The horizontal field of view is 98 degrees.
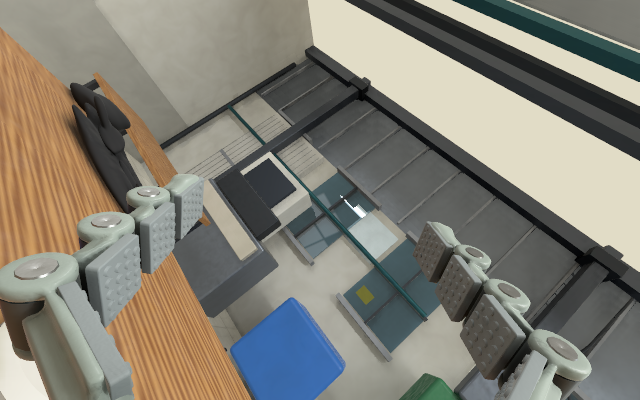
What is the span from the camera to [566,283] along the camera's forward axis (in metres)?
3.526

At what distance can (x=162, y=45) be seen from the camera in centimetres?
420.8

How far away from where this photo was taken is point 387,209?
426.2 cm

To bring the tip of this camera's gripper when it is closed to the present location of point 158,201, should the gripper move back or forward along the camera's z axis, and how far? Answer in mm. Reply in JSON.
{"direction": "back", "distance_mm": 41}

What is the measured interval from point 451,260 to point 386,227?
405.9cm

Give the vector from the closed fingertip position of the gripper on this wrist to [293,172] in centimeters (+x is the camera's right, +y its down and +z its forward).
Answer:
(-42.8, -45.6, 441.7)

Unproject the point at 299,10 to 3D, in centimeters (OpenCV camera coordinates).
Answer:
(-38.1, -352.4, 522.6)

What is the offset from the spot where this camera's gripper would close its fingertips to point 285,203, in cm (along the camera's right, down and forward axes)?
(-47.4, 3.9, 373.0)

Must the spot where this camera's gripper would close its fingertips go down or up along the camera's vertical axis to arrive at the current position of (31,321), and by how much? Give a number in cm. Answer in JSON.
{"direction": "down", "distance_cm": 1.8}

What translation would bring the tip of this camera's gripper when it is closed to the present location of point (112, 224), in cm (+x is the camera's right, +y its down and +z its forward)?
(-6.3, -0.2, -6.1)

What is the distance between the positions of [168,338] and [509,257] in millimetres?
4287

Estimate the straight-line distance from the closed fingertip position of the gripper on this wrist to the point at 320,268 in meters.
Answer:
3.931

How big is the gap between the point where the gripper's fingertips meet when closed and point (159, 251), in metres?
0.073

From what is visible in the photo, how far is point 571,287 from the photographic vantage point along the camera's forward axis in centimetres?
323.7

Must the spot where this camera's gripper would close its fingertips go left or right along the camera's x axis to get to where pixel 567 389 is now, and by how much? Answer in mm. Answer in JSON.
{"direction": "right", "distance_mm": 72}

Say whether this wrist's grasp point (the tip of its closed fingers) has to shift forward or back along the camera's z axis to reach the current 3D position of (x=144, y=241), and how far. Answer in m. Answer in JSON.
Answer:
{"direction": "back", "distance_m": 0.052}

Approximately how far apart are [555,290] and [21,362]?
458.5cm

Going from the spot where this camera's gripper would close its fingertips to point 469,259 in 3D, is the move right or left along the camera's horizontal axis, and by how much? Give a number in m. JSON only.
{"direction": "right", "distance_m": 0.067}

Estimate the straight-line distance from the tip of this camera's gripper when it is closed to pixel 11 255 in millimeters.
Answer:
466

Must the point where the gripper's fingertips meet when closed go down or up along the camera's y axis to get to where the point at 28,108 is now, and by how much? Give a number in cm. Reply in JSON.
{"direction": "up", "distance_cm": 23.9}
